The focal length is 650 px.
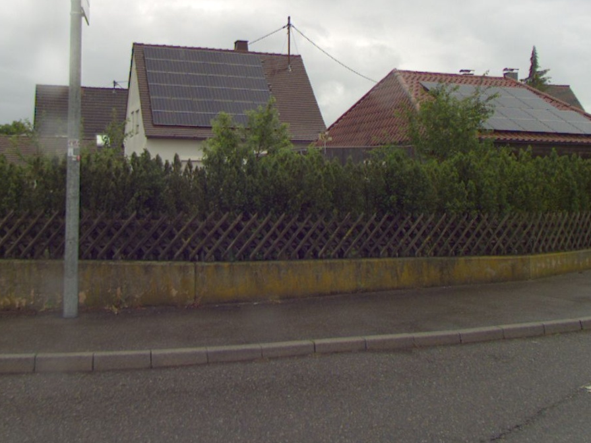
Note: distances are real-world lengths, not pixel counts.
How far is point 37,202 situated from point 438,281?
5338 mm

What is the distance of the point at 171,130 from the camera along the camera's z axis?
29470 millimetres

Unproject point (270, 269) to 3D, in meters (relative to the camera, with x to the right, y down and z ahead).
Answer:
(-0.32, 0.56, 8.16)

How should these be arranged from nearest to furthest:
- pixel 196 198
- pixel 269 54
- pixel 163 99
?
pixel 196 198, pixel 163 99, pixel 269 54

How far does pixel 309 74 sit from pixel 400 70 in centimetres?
1351

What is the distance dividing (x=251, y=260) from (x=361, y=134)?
586 inches

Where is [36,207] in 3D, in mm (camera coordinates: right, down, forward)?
(-3154, -156, 7662)

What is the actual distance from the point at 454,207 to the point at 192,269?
12.8 feet

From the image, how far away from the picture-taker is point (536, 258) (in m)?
9.94

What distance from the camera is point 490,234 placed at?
10.2 meters

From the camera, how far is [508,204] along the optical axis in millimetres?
10220

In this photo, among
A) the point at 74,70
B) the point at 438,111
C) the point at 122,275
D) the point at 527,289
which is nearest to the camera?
the point at 74,70

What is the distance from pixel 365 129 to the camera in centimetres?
2213

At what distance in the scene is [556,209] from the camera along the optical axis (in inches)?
441

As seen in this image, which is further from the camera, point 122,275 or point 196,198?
point 196,198

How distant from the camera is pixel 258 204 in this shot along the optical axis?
27.2ft

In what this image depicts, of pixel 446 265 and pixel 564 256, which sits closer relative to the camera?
pixel 446 265

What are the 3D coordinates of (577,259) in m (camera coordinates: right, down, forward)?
(4.23, 0.52, 10.71)

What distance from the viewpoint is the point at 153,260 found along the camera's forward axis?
25.1 feet

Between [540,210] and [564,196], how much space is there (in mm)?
1462

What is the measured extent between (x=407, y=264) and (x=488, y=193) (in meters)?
1.74

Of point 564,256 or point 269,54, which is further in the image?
point 269,54

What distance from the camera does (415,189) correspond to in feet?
29.6
